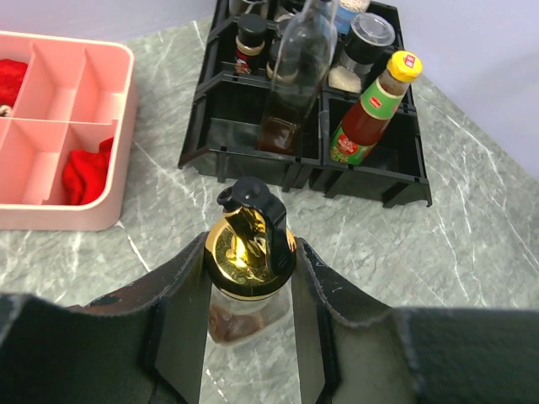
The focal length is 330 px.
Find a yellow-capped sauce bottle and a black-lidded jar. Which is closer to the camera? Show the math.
Yellow-capped sauce bottle: at (360, 130), depth ≈ 39.1 cm
Black-lidded jar: at (249, 42), depth ≈ 45.3 cm
Depths: 39.1 < 45.3
Closer: yellow-capped sauce bottle
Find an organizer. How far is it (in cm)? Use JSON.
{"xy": [76, 103], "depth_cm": 39.5}
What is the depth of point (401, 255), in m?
0.451
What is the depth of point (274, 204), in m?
0.121
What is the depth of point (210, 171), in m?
0.437
